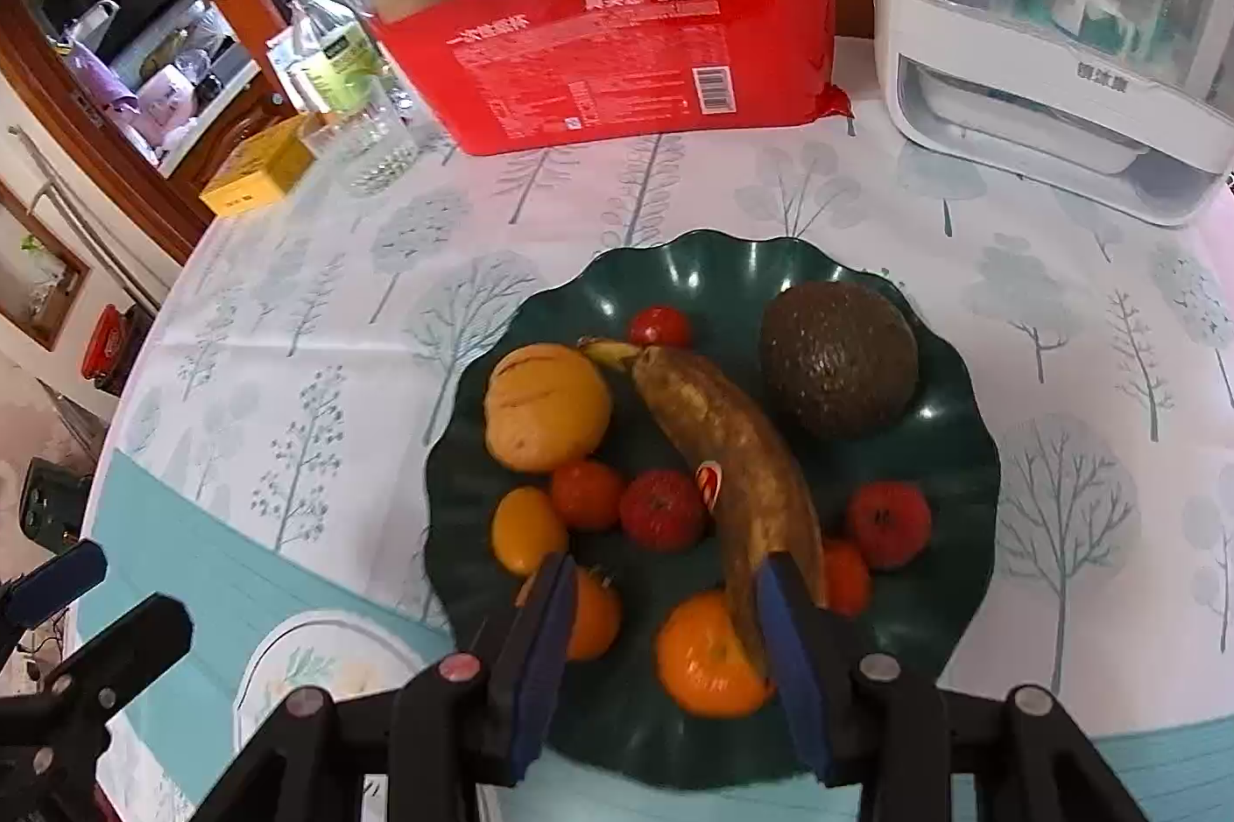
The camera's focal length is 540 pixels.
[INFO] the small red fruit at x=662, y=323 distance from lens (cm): 23.6
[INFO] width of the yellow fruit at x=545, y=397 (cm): 5.1
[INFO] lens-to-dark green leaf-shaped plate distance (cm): 18.4
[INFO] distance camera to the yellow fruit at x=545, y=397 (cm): 20.1
